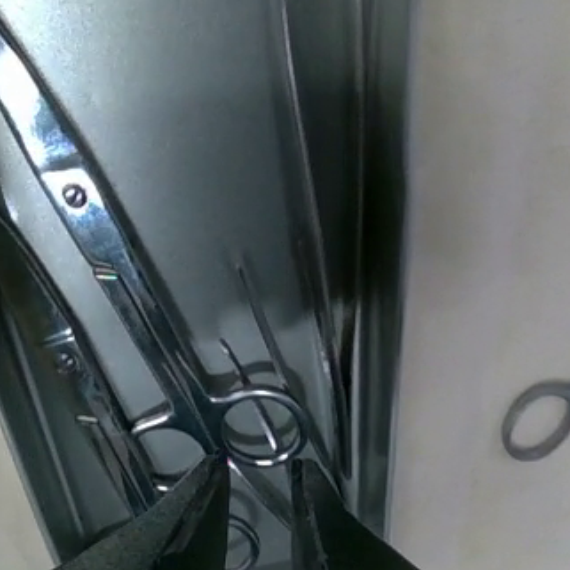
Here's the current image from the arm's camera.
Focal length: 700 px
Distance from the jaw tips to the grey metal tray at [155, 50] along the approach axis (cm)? 5.6 centimetres
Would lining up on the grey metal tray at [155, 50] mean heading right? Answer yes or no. no
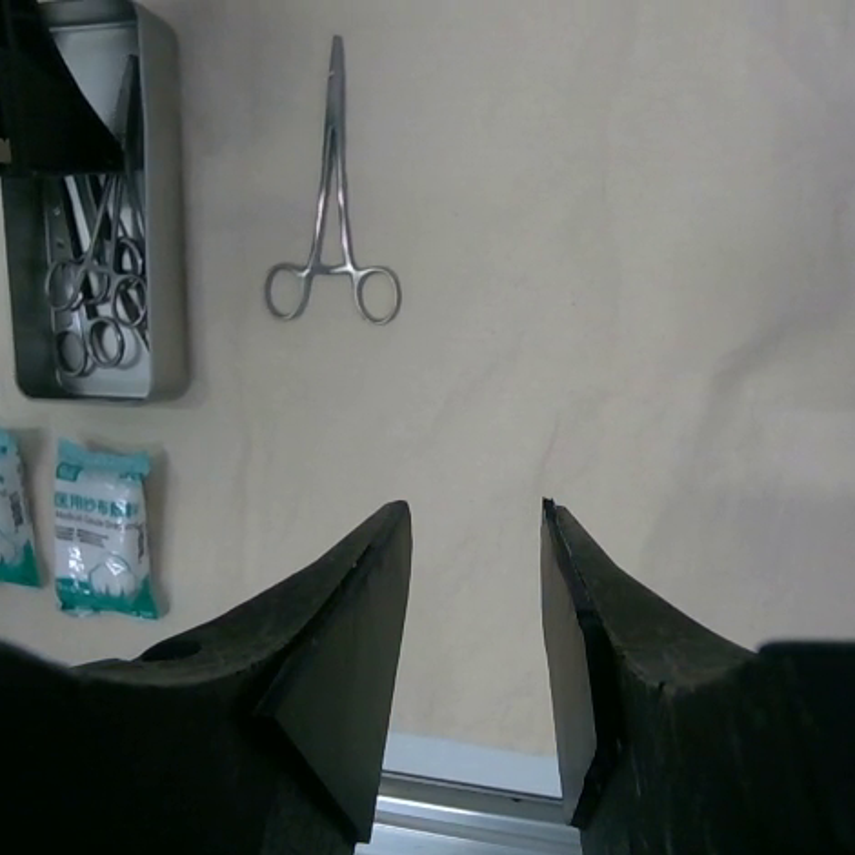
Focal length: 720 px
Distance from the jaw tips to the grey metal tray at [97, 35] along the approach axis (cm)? 31.8 centimetres
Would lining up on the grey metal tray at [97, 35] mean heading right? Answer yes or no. no
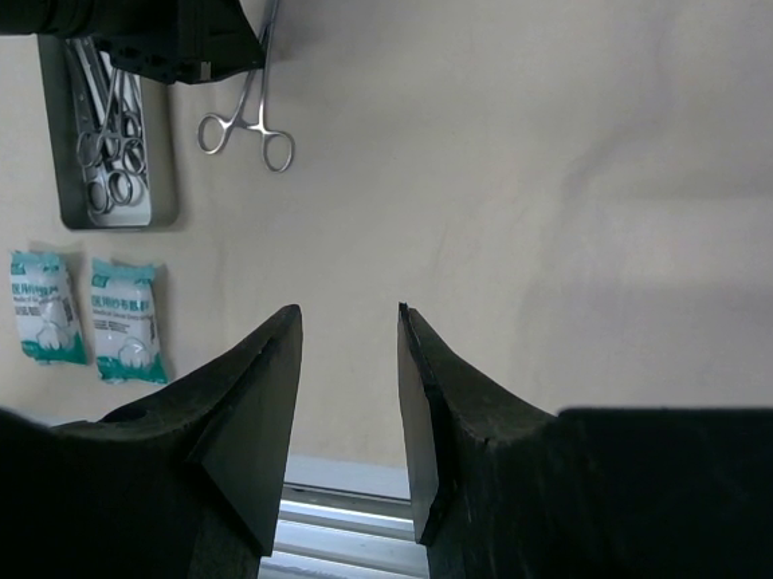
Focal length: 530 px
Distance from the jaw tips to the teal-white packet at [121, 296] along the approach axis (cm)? 14.9 centimetres
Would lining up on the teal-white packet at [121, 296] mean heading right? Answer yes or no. no
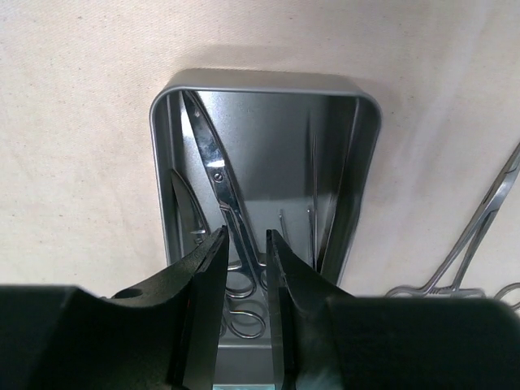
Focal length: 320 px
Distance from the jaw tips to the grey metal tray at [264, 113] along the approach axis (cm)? 4.0 centimetres
